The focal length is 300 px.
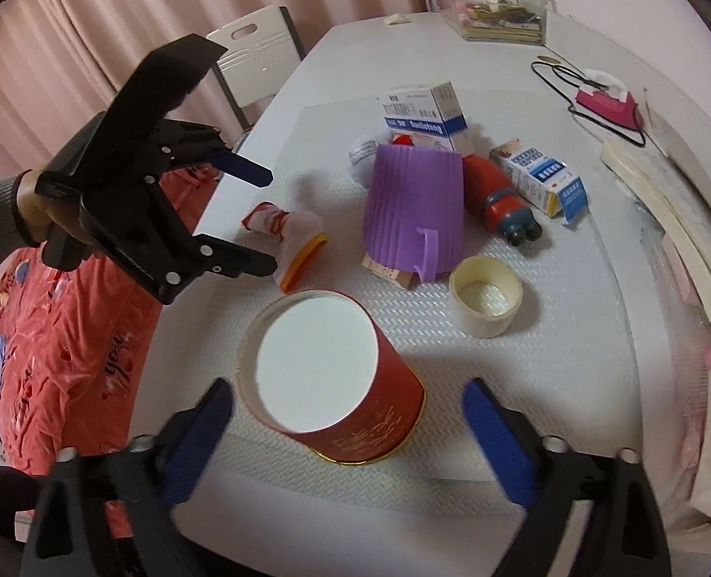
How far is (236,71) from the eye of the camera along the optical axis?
89.2cm

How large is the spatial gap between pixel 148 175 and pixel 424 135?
7.35 inches

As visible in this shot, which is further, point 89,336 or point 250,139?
point 89,336

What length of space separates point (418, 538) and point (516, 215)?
0.190 metres

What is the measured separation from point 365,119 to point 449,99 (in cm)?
18.1

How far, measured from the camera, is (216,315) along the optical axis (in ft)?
0.726

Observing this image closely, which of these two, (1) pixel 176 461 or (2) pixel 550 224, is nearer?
(1) pixel 176 461

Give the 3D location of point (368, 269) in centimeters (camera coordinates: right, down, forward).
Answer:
(0.9, -1.3, 20.5)

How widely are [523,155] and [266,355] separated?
0.223 meters

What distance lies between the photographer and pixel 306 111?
14.77 inches

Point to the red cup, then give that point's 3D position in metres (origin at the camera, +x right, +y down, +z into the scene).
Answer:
(341, 384), at (-0.004, 0.029, 0.089)

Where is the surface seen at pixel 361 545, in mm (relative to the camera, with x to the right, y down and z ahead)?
(5, 135, 117)

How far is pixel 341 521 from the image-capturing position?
0.127 m

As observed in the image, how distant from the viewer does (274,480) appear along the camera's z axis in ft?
0.482

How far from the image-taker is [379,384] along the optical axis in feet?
0.300

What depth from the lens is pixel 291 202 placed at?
0.868ft

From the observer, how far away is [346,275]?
0.207m
